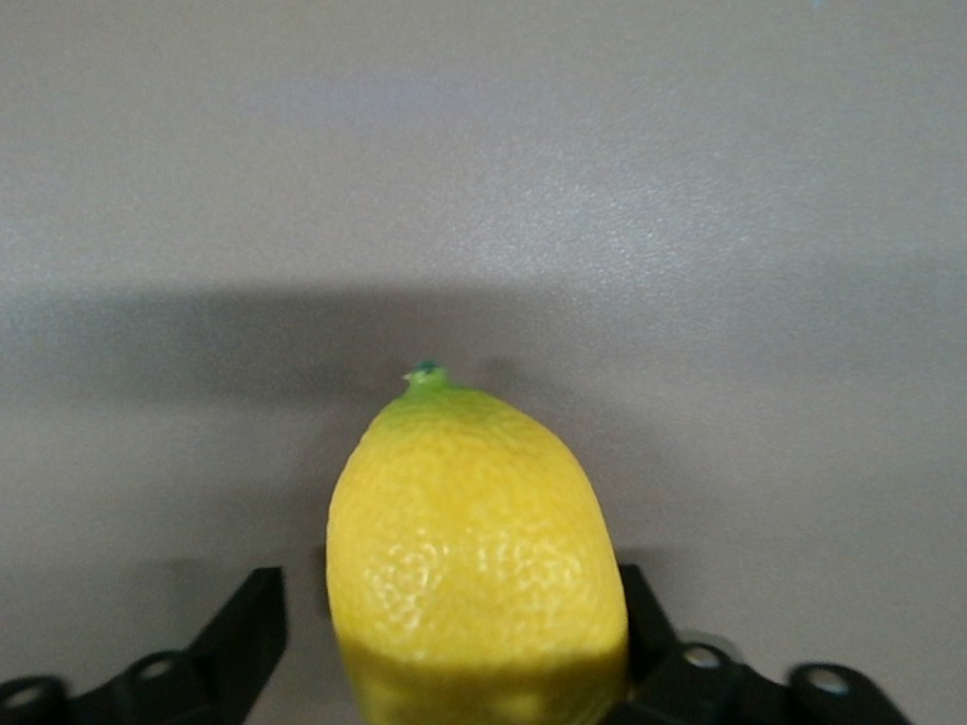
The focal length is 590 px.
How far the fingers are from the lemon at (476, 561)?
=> 0.06 m
